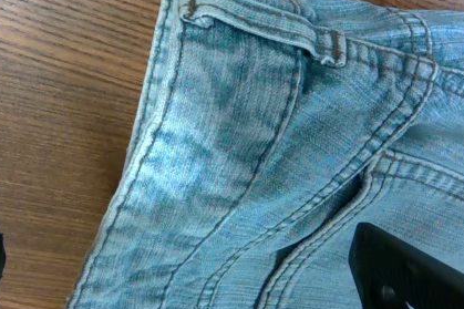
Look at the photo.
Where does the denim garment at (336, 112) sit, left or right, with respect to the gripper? Right
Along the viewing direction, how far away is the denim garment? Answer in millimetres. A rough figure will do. 135 millimeters
